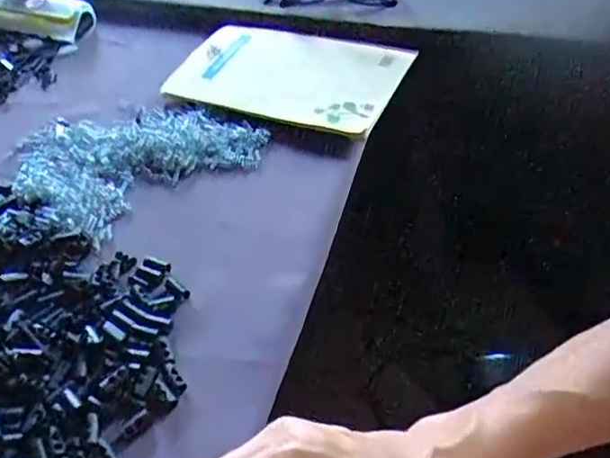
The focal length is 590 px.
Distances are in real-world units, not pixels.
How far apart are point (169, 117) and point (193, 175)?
81 mm

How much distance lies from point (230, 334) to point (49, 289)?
13.3 cm

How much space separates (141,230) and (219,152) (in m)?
0.099

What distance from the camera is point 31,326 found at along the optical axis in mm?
386

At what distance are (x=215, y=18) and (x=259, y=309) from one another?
0.383m

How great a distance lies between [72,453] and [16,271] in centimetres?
14.9

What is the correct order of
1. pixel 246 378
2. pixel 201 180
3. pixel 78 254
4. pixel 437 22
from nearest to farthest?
1. pixel 246 378
2. pixel 78 254
3. pixel 201 180
4. pixel 437 22

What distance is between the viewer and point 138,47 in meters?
0.612

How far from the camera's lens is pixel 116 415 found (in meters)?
0.344

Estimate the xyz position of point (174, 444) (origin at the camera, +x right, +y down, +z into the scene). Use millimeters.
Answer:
(-73, 120, 336)

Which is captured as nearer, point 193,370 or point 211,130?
point 193,370

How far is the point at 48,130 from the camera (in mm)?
540

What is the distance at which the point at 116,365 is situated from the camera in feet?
1.189

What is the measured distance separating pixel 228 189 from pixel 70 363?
0.177m

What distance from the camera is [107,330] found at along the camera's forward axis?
0.377m

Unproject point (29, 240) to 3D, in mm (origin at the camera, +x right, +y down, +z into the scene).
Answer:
(-202, 8, 436)

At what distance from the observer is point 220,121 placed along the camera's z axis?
523mm

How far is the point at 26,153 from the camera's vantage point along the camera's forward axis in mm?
516

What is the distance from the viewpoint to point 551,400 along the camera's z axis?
279 millimetres

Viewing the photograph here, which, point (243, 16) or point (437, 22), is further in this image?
point (437, 22)

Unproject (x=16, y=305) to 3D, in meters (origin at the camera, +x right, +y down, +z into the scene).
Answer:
(-0.192, 0.051, 0.399)

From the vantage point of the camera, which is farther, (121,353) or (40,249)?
(40,249)

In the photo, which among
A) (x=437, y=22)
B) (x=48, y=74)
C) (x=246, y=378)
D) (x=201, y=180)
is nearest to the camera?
(x=246, y=378)
